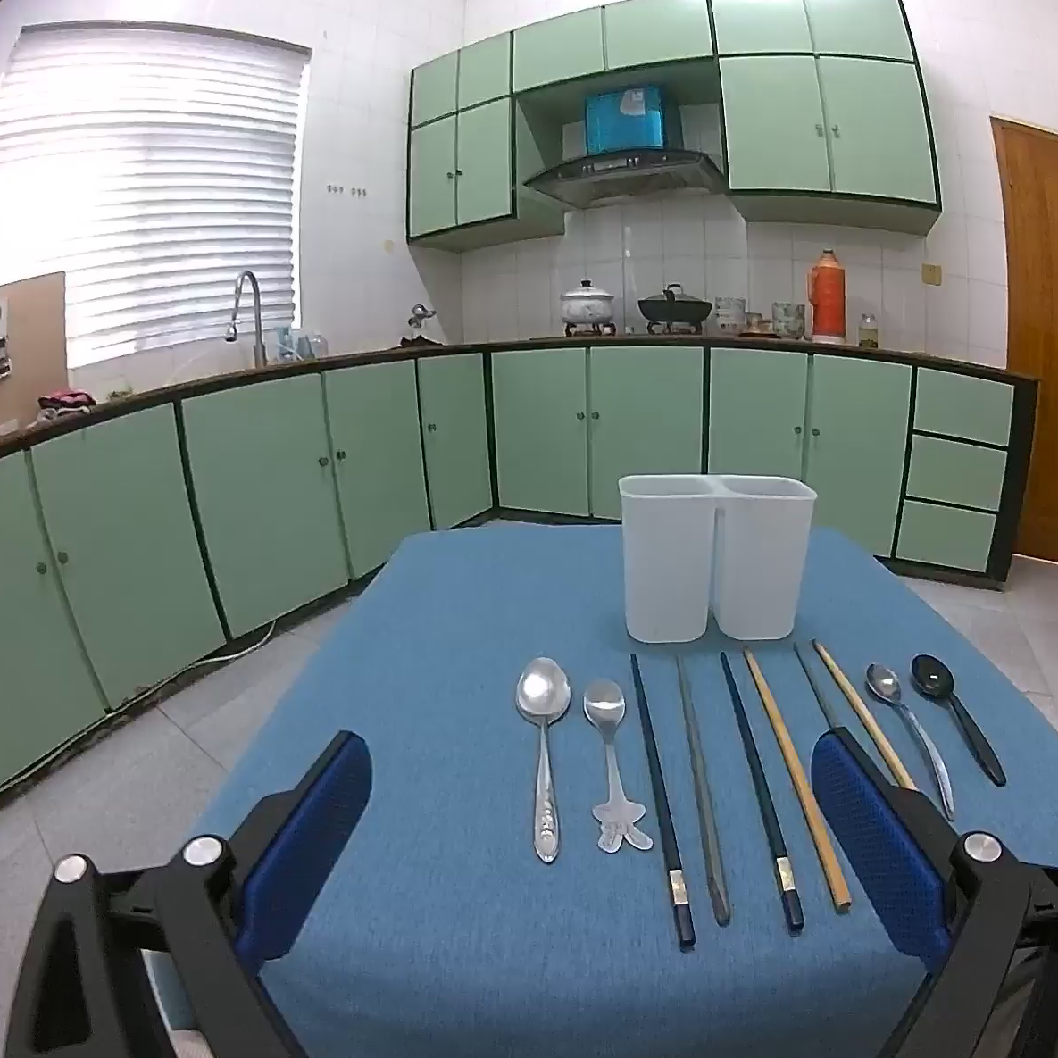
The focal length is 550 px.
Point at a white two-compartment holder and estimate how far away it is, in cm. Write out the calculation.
Pixel: (715, 557)
Edges: (624, 558), (806, 558)
Span in the image = 806 − 624 = 182 px
True span ≈ 14.2 cm
Distance from the camera = focal length × true span / span in the image = 550 × 14.2 / 182 = 42.9 cm
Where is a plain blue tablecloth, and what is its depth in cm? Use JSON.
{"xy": [457, 995], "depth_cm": 17.1}
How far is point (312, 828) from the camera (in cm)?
8.1
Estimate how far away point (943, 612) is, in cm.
149.1
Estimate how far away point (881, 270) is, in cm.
178.4
